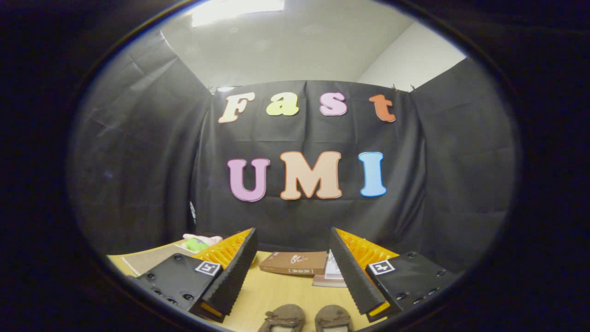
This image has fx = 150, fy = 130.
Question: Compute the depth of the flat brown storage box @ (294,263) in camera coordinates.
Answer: 50.7 centimetres

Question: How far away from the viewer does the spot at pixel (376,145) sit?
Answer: 87.4 centimetres

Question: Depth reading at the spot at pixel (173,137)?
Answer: 72.2 centimetres

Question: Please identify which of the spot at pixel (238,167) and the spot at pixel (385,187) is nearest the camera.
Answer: The spot at pixel (385,187)

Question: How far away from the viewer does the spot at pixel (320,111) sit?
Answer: 96.6 centimetres

